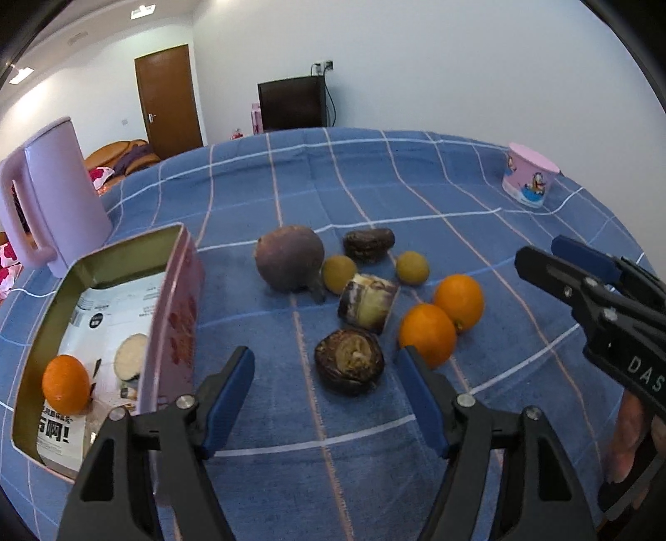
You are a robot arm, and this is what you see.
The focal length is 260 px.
Give me the depth of the pink tin near (175, 300).
A) 0.198 m B) 0.139 m C) 0.097 m
B
Give me the depth of the blue checked cloth near (416, 200).
A) 0.158 m B) 0.290 m
B
Give me the depth of the dark brown round fruit near (349, 361).
A) 0.123 m B) 0.253 m C) 0.519 m
A
Give me the depth of point (200, 401).
A) 0.072 m B) 0.359 m C) 0.123 m D) 0.210 m
A
Give me the depth of point (520, 361).
A) 1.030 m B) 0.262 m C) 0.132 m D) 0.519 m
C
